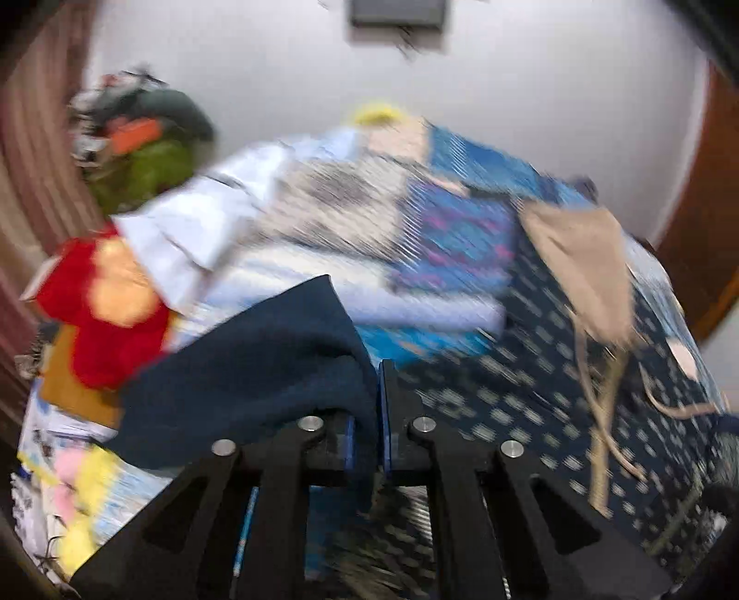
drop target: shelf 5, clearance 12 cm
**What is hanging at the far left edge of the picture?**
It looks like a striped curtain.

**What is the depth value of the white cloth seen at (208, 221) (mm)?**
about 383mm

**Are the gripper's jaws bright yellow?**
No, they are black.

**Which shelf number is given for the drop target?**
The drop target is shelf 5.

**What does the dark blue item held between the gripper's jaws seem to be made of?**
It seems to be made of fabric.

